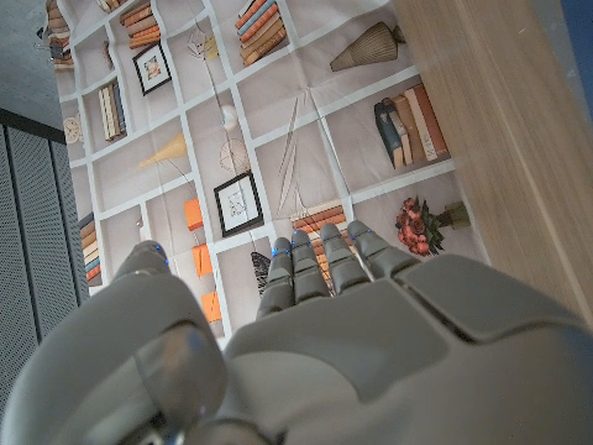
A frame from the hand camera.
> Given the point at (x=53, y=221) and the point at (x=445, y=241), return the one closer to the camera.
the point at (x=445, y=241)
> Find the distance between the point at (x=445, y=241) and the point at (x=437, y=156).
13.6 cm
> What's the range from the camera to the point at (x=221, y=132)?
60.7 cm
> Work out how far the point at (x=75, y=33) is from the camera's viewpoint.
79.3 cm
